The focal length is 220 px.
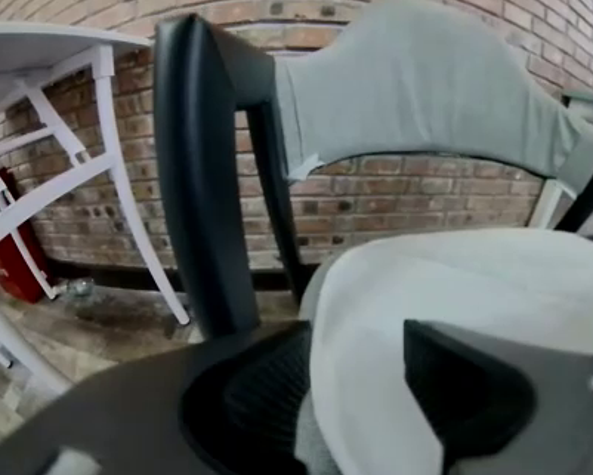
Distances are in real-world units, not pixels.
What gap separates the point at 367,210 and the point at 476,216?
404 millimetres

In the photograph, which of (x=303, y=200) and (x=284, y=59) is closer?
(x=284, y=59)

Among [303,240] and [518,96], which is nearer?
[518,96]

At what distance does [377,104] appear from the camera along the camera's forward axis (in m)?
0.260

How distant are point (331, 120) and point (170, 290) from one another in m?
0.686

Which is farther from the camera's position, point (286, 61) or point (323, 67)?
point (323, 67)

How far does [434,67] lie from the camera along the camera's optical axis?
0.240m

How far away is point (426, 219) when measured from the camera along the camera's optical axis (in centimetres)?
60.8

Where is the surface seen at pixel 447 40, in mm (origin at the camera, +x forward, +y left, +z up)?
(219, -217, 315)

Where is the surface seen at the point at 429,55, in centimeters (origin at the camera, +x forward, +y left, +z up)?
(23.3, -18.6, 28.1)

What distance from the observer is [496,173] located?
49.5 centimetres

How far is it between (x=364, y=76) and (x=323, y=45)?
250 millimetres

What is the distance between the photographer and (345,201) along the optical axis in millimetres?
590

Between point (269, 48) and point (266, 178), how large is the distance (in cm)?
41.3

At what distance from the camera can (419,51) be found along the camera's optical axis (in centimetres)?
23.2

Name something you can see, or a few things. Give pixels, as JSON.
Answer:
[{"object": "cushion", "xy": [503, 289]}]

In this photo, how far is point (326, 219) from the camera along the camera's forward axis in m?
0.626

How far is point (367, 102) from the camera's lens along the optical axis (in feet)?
0.834
